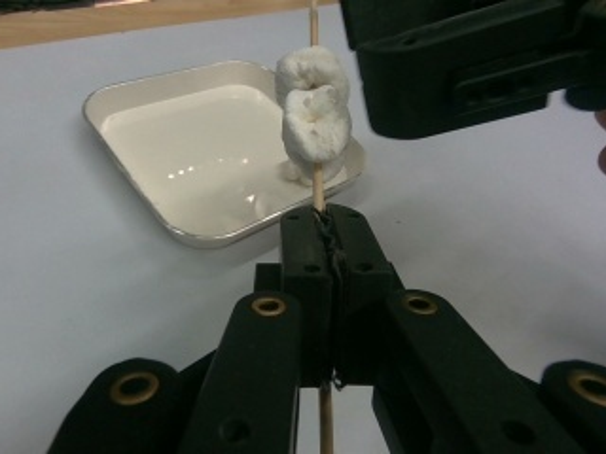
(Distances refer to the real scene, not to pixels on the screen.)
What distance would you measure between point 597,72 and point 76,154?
0.262m

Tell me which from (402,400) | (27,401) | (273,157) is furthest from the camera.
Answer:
(273,157)

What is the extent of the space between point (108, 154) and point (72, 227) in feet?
0.163

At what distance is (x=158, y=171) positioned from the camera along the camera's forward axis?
25.5 cm

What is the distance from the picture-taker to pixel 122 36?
1.156 ft

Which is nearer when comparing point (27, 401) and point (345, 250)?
point (345, 250)

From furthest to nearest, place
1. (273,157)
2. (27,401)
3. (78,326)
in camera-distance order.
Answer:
(273,157)
(78,326)
(27,401)

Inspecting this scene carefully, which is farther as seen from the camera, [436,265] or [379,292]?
[436,265]

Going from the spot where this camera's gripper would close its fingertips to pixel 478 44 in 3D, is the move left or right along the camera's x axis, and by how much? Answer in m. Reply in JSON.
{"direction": "right", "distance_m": 0.032}

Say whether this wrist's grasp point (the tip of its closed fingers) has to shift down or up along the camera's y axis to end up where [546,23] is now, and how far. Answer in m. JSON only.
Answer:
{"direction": "up", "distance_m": 0.047}

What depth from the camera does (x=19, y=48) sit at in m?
0.310

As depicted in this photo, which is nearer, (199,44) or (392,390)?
(392,390)

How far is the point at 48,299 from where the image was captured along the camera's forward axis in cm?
18.8

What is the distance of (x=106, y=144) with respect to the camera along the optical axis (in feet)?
0.771

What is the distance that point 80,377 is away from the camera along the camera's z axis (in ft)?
0.556

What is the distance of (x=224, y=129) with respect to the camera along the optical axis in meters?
0.296

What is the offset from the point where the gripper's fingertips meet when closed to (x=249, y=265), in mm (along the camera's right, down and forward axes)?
(-33, 14, 113)

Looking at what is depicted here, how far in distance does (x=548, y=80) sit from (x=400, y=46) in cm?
3.1

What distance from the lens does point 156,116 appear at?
0.946 ft

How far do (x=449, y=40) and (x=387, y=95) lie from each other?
1.7cm

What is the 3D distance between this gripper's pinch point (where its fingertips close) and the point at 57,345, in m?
0.136

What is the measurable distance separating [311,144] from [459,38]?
37 mm

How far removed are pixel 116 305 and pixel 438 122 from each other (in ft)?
0.549

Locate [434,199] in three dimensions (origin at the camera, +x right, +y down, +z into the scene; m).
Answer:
(0.094, -0.020, 0.301)

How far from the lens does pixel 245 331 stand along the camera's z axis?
6.5 centimetres

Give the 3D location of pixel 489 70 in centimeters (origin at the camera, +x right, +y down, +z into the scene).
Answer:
(3.9, -3.3, 8.8)

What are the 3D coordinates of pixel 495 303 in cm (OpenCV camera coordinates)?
(11.4, 4.6, 25.0)
